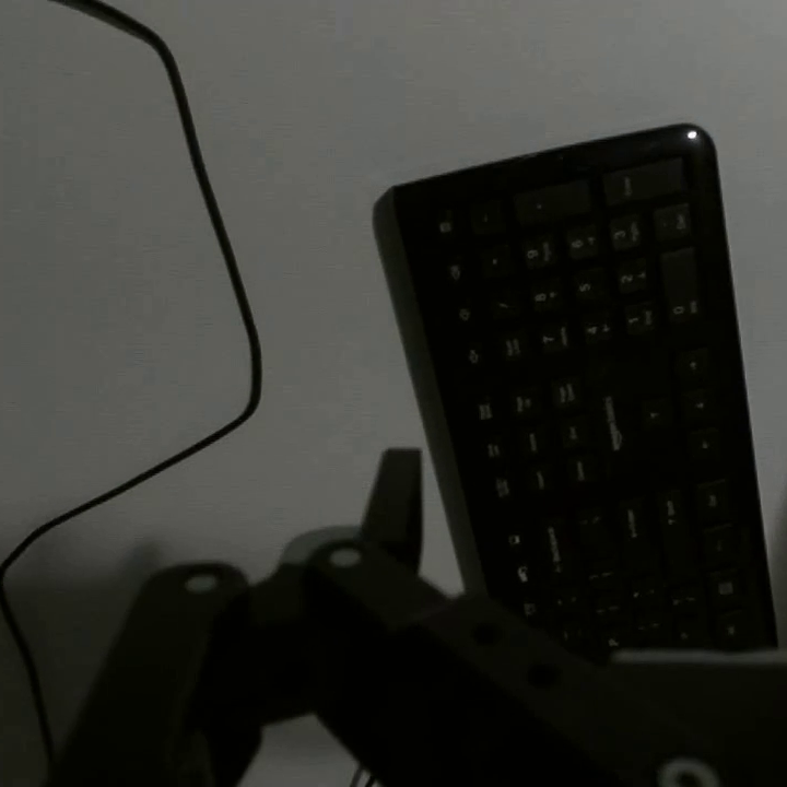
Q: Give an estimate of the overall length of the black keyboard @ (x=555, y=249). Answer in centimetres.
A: About 24.2 cm
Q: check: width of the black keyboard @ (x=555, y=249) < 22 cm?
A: Yes
